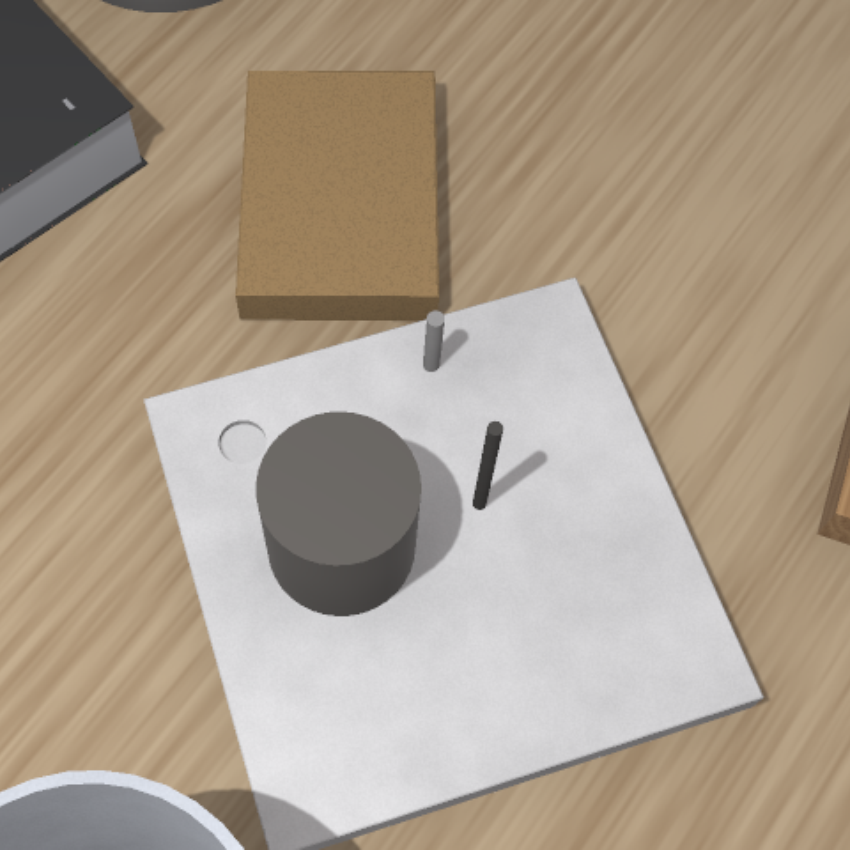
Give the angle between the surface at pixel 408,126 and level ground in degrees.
~0°

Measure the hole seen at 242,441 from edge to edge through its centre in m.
~0.016 m

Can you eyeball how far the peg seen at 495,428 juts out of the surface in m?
~0.059 m

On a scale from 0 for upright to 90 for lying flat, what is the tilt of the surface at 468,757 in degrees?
~90°

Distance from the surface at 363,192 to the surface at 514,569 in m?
~0.149 m

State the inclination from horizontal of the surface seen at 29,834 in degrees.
~83°

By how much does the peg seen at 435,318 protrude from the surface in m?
~0.032 m

